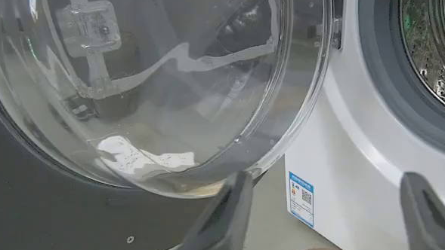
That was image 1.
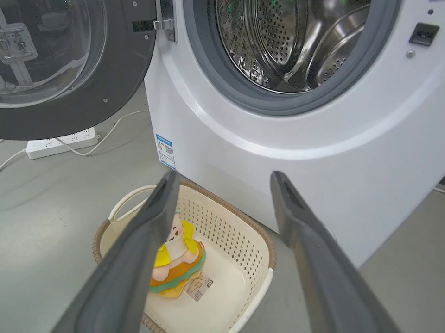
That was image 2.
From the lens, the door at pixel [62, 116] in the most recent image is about 43.8 centimetres away.
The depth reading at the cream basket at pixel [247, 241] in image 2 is 46.0 centimetres.
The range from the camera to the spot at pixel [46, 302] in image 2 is 44.8 centimetres.
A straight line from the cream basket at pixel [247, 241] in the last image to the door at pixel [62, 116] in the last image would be 44.4 centimetres long.
